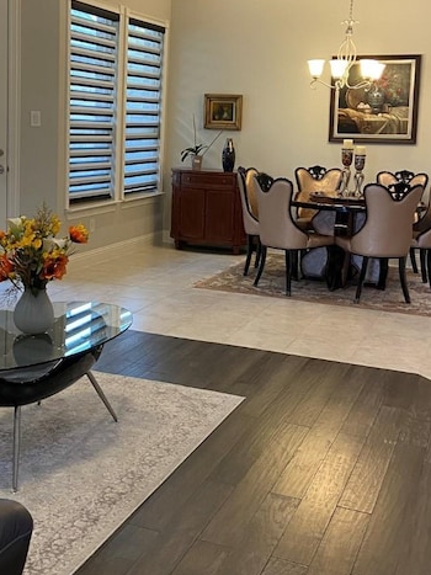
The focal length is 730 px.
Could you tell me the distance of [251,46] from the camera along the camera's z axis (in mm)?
7666

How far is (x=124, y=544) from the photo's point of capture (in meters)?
2.45

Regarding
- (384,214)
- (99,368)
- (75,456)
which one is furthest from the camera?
(384,214)

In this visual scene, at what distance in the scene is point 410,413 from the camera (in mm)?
3664

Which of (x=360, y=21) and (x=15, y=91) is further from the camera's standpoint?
(x=360, y=21)

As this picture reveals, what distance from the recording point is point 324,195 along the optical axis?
6405 mm

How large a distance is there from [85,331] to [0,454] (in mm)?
601

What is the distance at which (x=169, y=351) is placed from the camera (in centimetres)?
443

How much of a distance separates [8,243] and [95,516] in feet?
3.73

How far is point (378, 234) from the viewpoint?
582 centimetres

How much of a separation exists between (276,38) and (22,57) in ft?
9.51

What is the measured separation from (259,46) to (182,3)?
102 cm

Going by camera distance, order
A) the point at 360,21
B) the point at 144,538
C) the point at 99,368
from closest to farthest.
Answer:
the point at 144,538 < the point at 99,368 < the point at 360,21

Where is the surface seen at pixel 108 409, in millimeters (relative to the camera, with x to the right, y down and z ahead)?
(-479, 541, 3318)

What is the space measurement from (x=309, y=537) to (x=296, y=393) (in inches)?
52.1

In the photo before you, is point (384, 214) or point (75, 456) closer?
point (75, 456)

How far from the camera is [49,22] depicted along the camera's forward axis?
589 centimetres

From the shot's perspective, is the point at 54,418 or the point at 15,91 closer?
the point at 54,418

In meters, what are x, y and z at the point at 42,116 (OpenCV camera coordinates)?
(-1.46, -1.45, 6.02)

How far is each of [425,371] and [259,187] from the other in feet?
7.86

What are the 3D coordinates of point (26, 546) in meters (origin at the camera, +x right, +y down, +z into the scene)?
(-0.36, 0.49, 1.42)

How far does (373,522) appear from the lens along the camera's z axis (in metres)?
2.66

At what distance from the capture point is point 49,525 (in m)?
2.52
